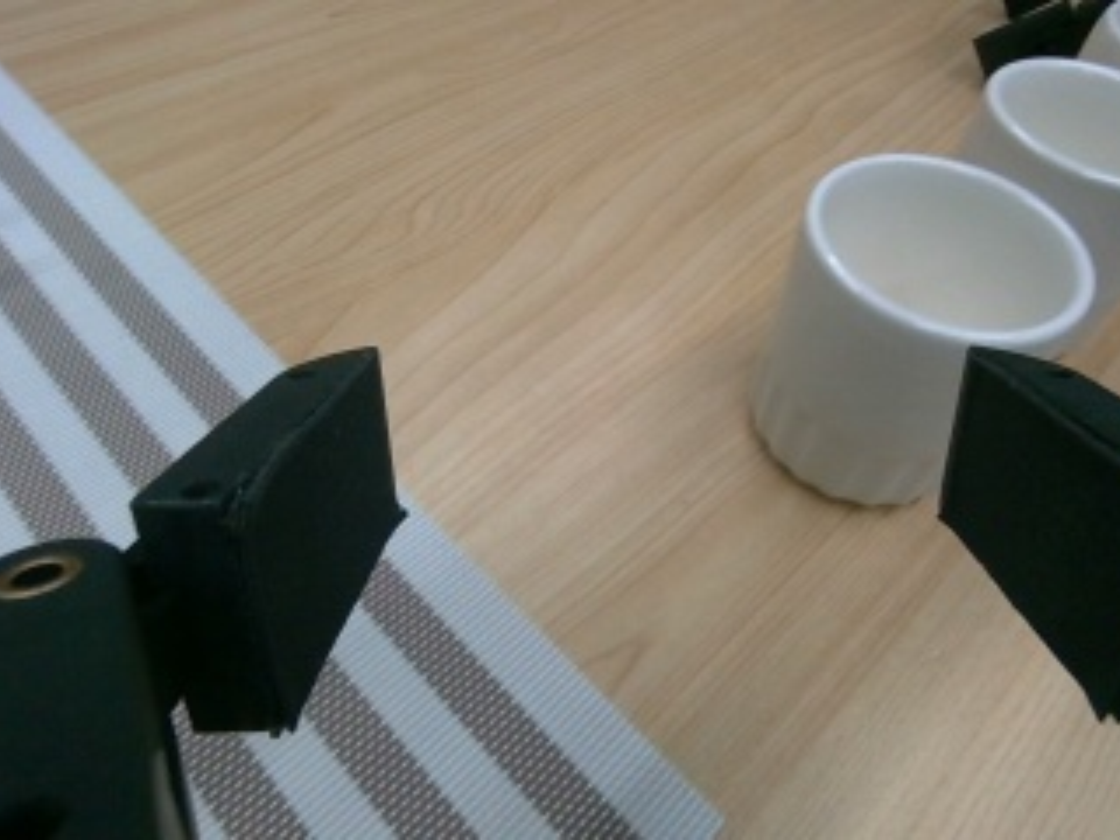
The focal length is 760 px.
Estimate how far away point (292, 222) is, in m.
0.25
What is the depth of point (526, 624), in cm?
17.5
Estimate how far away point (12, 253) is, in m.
0.23
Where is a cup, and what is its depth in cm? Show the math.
Location: (939, 264)
Edges: (873, 501), (974, 170)
Apparent size = √((974 − 873)² + (501 − 170)²) = 346 px
True size ≈ 8.4 cm
Distance = focal length × true size / apparent size = 760 × 8.4 / 346 = 18.5 cm
